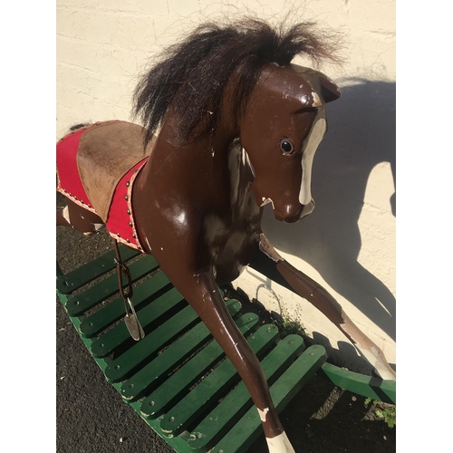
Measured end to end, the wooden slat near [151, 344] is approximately 0.4 m.
